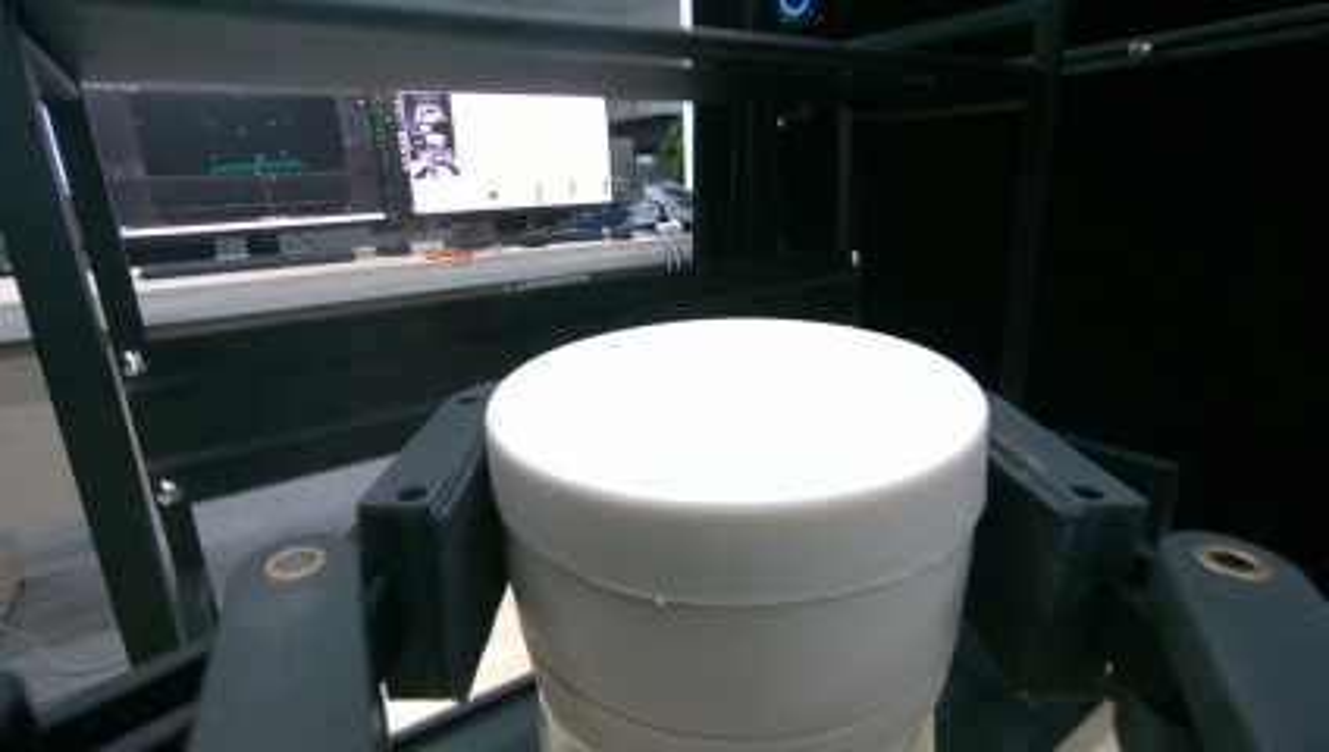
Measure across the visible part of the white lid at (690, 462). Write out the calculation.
True span: about 4.9 cm
Edge pixels: (490, 462), (982, 462)
Span in the image = 982 - 490 = 492 px
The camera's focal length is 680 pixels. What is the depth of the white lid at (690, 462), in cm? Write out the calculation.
Distance = focal length * true span / span in the image = 680 * 4.9 / 492 = 6.8 cm
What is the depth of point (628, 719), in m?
0.066
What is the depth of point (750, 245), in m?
1.362
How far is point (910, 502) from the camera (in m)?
0.061
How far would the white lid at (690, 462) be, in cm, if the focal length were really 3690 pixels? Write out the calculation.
Distance = focal length * true span / span in the image = 3690 * 4.9 / 492 = 36.8 cm
